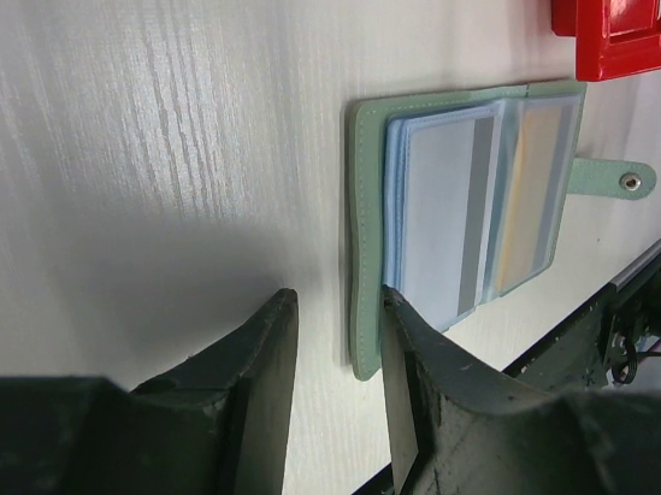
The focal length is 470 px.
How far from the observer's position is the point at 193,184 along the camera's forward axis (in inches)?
4.67

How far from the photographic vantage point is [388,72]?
15.1cm

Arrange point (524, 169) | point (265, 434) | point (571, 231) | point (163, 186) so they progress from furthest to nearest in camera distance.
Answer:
1. point (571, 231)
2. point (524, 169)
3. point (163, 186)
4. point (265, 434)

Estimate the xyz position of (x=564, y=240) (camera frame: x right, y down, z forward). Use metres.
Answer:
(0.145, -0.005, 0.290)

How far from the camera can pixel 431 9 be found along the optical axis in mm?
155

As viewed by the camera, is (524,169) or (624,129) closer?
(524,169)

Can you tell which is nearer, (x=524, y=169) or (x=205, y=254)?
(x=205, y=254)

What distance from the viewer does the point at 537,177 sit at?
22.7 centimetres

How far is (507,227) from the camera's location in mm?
222

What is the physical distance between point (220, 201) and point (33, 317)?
2.00 inches

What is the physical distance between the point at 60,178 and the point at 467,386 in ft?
0.295

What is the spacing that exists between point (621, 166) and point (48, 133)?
26.8cm

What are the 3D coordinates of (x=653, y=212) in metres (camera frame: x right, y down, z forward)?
(0.287, -0.031, 0.412)

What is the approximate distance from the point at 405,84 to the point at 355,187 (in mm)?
40

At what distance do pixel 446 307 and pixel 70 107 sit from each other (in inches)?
6.23

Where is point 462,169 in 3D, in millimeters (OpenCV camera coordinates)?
(51, -30, 181)

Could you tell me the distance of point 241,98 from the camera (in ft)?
0.394

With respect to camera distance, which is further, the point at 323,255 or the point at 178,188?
the point at 323,255

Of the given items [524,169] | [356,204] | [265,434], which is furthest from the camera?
[524,169]

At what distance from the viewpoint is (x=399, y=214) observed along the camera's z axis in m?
0.164

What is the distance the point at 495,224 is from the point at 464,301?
0.038 m

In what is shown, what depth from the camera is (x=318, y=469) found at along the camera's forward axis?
7.52 inches

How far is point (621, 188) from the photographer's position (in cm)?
25.6
